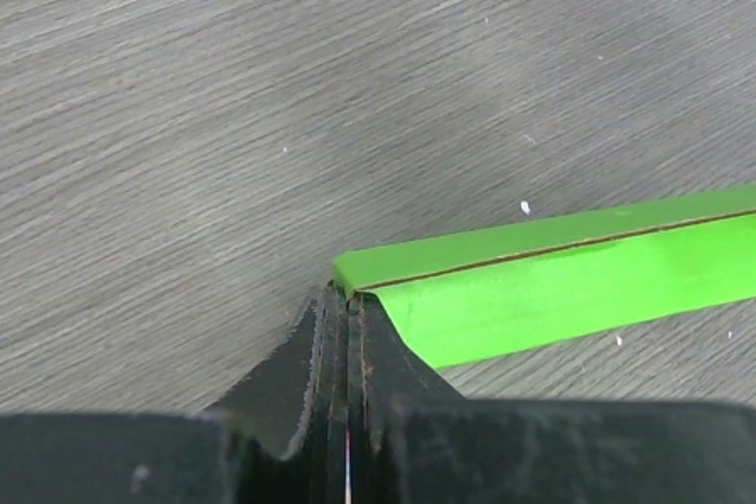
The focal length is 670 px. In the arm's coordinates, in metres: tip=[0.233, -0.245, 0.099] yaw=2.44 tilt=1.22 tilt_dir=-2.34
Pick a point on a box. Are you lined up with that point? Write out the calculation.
Box: at (579, 278)
Going straight down, the gripper lands at: (304, 359)
Gap right in the image: about 0.060 m
Gap up in the image: about 0.010 m
Image right, in the arm's axes = (cos(yaw), sin(yaw)) = (cos(2.44), sin(2.44)) = (-0.764, 0.645)
Image up, in the arm's axes = (-sin(yaw), cos(yaw)) = (-0.645, -0.764)
Move = gap right * image right + gap up * image up = 0.060 * (-0.764, 0.645) + 0.010 * (-0.645, -0.764) = (-0.052, 0.031) m
New position = tip + move = (0.233, -0.245) + (-0.052, 0.031) = (0.181, -0.214) m
Distance to move = sqrt((-0.052)^2 + 0.031^2) = 0.061 m
Lined up (within 0.02 m)? 0.061 >= 0.02, so no
